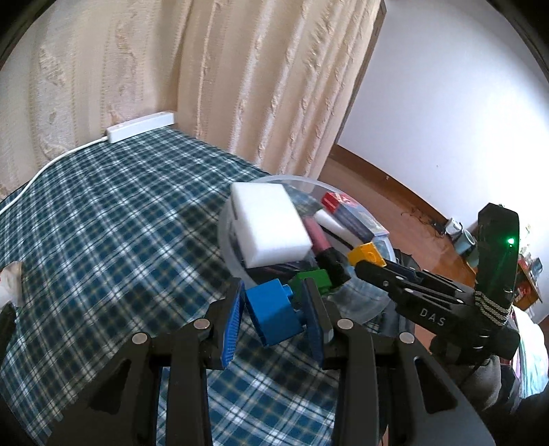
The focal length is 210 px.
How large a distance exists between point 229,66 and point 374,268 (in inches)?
21.58

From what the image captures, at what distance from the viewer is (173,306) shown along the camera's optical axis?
0.171 metres

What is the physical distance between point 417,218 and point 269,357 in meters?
2.474

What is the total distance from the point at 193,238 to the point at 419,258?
1932mm

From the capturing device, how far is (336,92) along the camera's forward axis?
976 mm

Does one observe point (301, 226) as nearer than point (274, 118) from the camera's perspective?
Yes

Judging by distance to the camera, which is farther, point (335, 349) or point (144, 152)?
point (144, 152)

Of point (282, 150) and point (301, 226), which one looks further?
point (282, 150)

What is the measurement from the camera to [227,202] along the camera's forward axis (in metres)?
0.236

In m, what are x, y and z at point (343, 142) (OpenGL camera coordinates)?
(0.886, 1.037, -2.285)

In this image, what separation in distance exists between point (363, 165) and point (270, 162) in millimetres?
1772

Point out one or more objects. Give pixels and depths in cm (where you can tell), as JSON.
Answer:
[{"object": "white power strip", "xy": [138, 126], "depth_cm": 36.8}, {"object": "small white bottle", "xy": [8, 281]}, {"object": "checked tablecloth", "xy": [102, 219], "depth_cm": 20.9}, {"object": "clear plastic bowl", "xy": [357, 303]}, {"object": "blue brick", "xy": [274, 310], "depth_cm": 10.8}]

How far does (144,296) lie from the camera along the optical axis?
168mm

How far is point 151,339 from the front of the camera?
0.067 metres

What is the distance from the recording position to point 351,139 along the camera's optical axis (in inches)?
86.89

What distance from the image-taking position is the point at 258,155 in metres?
0.801

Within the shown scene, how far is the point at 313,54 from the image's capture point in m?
0.619

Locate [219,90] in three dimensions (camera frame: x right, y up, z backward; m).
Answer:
(-0.138, 0.367, -0.461)
